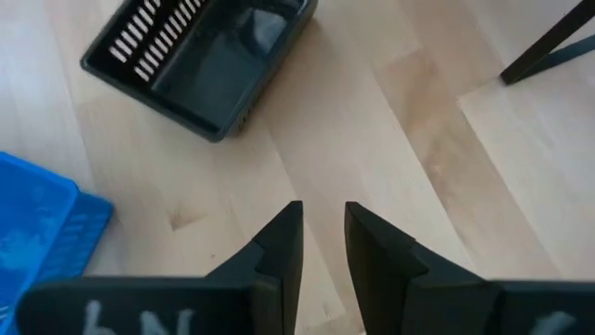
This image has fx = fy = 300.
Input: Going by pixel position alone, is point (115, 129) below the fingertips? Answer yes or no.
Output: no
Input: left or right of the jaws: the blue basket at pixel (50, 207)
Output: left
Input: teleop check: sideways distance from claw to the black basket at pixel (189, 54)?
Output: 10.3 cm left
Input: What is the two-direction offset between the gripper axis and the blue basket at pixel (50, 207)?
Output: 20.4 cm left and 5.6 cm down
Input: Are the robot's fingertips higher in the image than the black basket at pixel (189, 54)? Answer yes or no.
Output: no
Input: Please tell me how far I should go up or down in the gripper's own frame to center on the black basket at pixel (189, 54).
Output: 5.7 cm up
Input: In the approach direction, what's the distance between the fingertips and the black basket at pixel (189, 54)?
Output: approx. 17.9 cm
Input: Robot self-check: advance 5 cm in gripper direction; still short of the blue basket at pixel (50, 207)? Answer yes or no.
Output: yes
